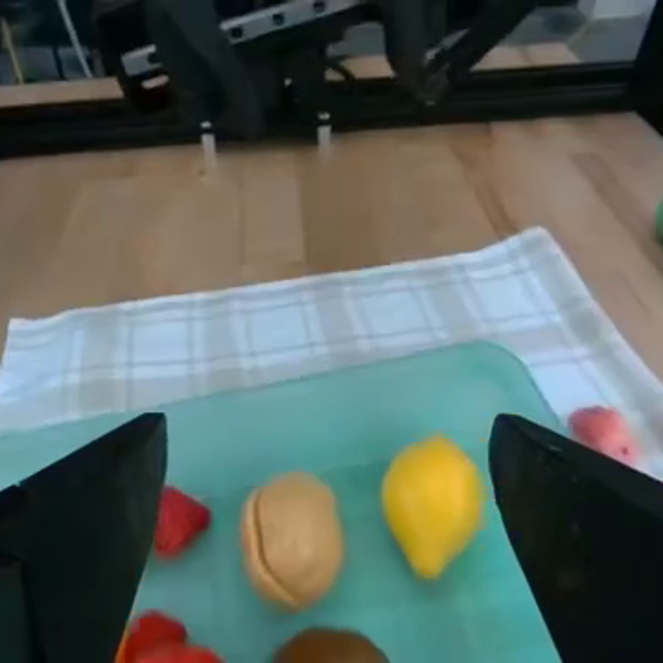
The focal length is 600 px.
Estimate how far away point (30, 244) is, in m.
0.469
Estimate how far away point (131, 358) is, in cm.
36.7
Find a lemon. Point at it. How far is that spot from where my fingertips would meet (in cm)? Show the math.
Where the fingertips would meet: at (333, 442), depth: about 11.0 cm
Lemon: at (433, 488), depth: about 24.8 cm
Ahead = object depth - fingertip depth = 24.8 - 11.0 = 13.8 cm
Right of the fingertips: about 5.5 cm
Down from the fingertips: about 4.4 cm
Distance = sqrt(ahead^2 + right^2 + down^2) = sqrt(13.8^2 + 5.5^2 + 4.4^2) = 15.5 cm
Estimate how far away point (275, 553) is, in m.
0.235
